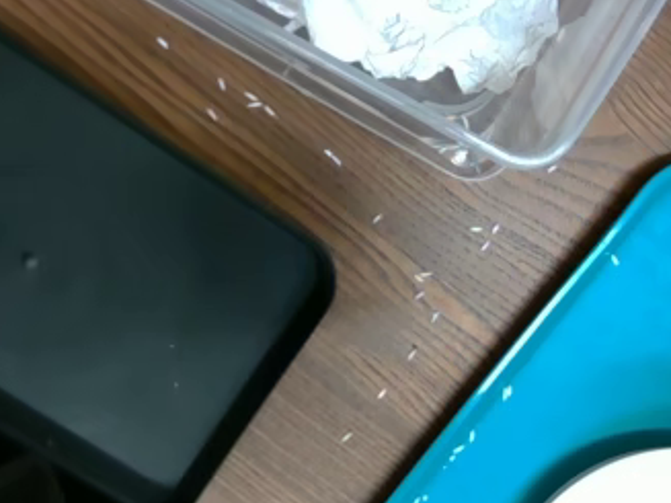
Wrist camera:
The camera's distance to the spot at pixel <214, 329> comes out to 343mm.
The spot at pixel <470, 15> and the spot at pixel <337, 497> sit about 254mm from each other.
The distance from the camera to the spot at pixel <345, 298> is 344mm.
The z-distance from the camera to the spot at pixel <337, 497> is 355mm.
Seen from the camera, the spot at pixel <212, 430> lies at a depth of 349mm.
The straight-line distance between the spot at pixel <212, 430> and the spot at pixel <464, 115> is 204mm.
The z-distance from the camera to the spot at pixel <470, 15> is 311mm.
